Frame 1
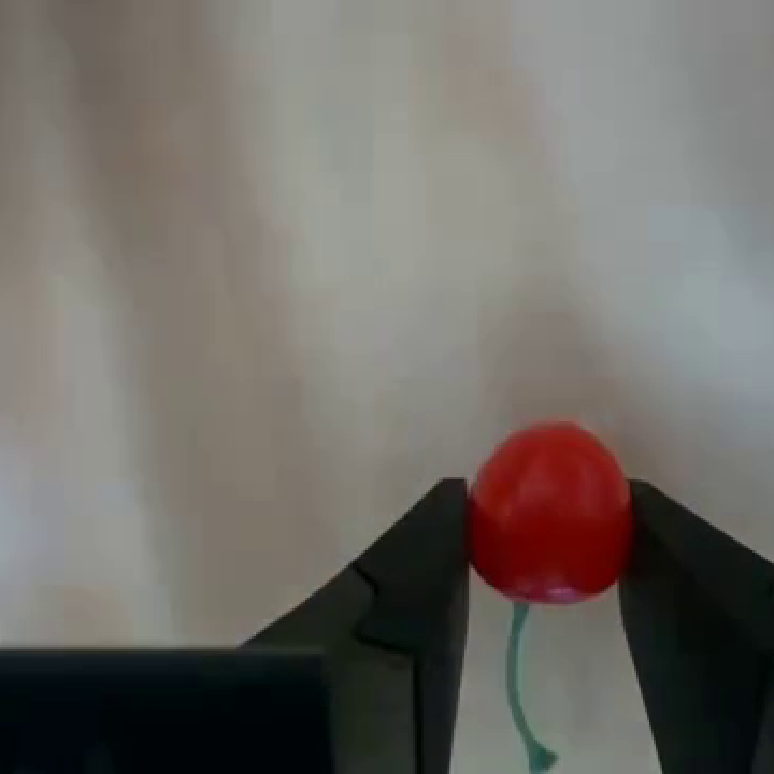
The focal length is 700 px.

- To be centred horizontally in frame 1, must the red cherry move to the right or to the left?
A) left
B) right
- A)
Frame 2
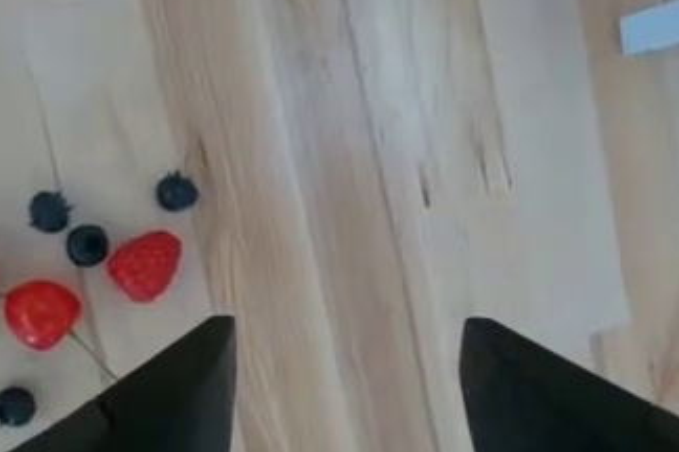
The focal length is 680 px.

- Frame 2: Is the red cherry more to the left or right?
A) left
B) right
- A)
